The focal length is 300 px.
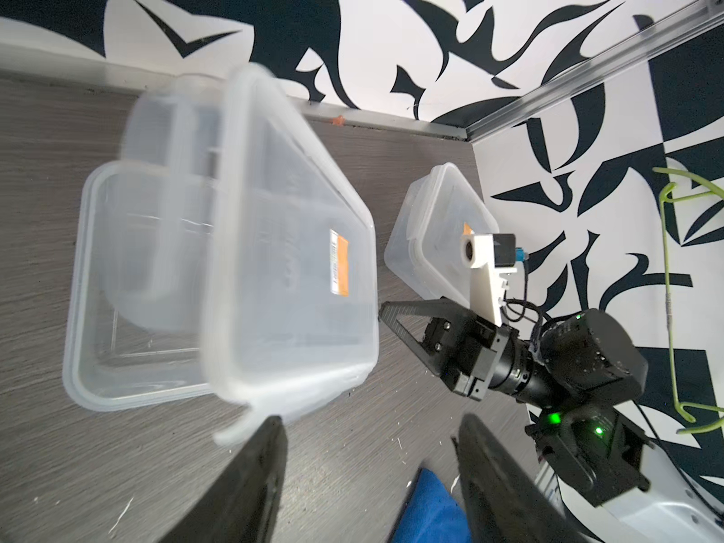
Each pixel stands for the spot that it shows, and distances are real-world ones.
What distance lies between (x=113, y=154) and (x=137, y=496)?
0.276m

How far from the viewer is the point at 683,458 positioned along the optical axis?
1.759 ft

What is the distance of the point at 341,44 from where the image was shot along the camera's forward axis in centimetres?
34.9

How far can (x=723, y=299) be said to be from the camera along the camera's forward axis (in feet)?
1.523

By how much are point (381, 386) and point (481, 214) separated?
0.304 m

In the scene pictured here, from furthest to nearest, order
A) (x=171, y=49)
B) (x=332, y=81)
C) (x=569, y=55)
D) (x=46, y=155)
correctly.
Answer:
(x=569, y=55) > (x=332, y=81) > (x=171, y=49) > (x=46, y=155)

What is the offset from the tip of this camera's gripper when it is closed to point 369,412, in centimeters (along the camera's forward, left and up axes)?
(31.7, -1.0, -13.0)

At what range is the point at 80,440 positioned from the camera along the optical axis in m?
0.242

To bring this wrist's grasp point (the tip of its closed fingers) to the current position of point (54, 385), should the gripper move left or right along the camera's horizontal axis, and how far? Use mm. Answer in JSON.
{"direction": "left", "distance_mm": 235}

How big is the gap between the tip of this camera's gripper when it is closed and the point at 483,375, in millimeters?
195

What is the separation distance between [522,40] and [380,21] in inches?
9.23

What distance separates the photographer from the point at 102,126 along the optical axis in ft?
0.889

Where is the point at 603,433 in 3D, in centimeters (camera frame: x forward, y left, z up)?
(27.0, -21.5, -13.4)

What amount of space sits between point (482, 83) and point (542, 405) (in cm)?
47.7

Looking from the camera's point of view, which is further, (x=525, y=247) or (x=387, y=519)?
(x=525, y=247)

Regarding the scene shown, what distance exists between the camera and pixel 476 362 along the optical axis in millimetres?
258

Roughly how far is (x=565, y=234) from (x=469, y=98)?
322mm

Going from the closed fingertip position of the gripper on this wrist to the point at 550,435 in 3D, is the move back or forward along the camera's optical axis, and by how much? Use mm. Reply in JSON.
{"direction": "forward", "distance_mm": 183}

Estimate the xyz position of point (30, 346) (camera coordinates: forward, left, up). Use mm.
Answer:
(230, 246, -52)

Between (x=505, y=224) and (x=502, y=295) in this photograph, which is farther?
(x=505, y=224)

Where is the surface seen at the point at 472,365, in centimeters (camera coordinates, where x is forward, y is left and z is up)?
(26.2, -9.5, -7.5)

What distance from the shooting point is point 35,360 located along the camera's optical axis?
23.1 cm

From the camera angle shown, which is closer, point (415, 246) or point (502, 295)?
point (502, 295)

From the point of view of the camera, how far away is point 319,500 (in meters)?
0.356

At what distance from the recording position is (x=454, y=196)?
0.457 metres

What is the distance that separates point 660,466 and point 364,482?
0.302m

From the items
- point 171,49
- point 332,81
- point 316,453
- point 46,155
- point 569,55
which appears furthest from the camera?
point 569,55
